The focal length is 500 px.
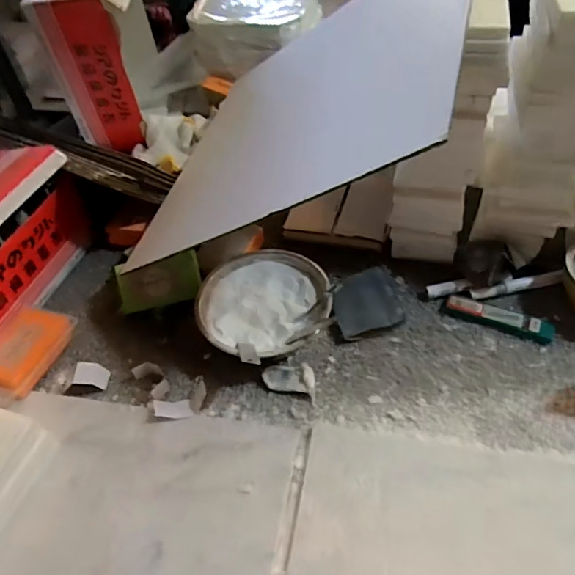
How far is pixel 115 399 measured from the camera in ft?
1.757

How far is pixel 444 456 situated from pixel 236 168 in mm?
462

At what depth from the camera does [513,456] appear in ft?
1.487

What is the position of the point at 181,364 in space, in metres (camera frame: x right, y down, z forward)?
(-0.117, 0.084, 0.550)

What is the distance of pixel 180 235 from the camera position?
0.615m

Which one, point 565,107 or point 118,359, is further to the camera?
point 118,359

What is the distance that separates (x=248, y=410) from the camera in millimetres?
513

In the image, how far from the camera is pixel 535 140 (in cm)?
50.1

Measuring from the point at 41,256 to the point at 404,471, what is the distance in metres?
0.479

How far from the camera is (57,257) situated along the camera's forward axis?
0.632 metres

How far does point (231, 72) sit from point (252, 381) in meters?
0.603

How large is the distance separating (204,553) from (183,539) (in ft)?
0.072

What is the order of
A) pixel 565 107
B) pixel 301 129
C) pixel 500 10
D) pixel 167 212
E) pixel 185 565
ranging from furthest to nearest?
pixel 301 129 → pixel 167 212 → pixel 500 10 → pixel 565 107 → pixel 185 565

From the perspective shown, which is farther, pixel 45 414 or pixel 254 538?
pixel 45 414

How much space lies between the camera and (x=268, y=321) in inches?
21.60

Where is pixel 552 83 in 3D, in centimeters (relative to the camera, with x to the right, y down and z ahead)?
(24.0, -18.5, 45.2)

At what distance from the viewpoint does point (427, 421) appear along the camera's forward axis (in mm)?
489

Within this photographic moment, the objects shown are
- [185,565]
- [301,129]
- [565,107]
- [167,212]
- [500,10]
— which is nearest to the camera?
[185,565]

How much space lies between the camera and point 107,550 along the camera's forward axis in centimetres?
42.6

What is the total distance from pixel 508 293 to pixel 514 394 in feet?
0.439

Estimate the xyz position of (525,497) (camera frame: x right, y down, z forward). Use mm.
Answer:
(203, 179, 427)

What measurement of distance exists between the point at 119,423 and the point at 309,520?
21.5cm

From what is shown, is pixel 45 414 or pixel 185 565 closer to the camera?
pixel 185 565
